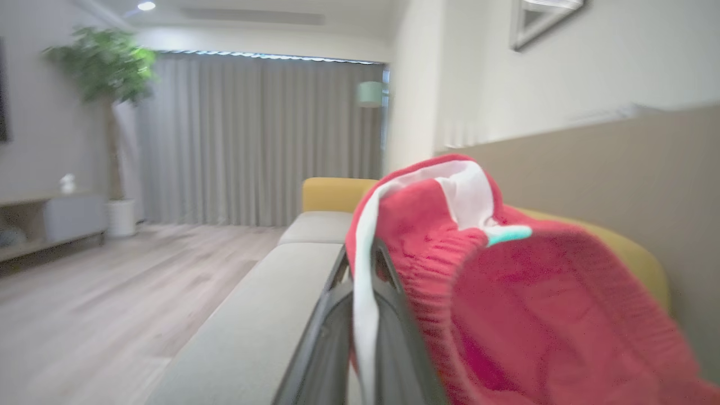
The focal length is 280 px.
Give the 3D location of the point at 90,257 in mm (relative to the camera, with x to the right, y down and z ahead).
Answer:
(-2145, 259, 2118)

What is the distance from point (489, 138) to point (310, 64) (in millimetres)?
2634

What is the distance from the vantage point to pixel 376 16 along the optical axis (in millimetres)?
2902

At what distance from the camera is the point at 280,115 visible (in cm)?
336.3

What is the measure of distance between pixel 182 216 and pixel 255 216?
89.6 centimetres

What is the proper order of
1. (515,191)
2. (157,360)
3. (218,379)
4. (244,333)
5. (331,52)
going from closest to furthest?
(218,379)
(244,333)
(515,191)
(157,360)
(331,52)

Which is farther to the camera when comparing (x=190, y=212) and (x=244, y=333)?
(x=190, y=212)

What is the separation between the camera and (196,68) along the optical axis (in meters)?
3.162

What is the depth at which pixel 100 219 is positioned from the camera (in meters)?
2.365

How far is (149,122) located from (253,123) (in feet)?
4.007

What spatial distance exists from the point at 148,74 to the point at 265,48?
1229 millimetres

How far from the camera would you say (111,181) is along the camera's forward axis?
271.8 centimetres

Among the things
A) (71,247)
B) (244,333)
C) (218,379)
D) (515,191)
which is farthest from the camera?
(71,247)

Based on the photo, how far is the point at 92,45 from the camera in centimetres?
225.7

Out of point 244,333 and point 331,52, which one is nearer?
point 244,333

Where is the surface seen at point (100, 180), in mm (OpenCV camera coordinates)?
(-2632, -451, 2709)

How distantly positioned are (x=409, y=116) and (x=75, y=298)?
8.150 feet

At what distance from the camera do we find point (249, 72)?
323.5 centimetres

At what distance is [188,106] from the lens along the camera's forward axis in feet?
10.610

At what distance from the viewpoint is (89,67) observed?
7.527 feet

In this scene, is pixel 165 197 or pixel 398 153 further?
pixel 165 197

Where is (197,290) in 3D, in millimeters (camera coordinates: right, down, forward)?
(-999, 400, 1680)

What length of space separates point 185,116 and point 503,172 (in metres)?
3.632
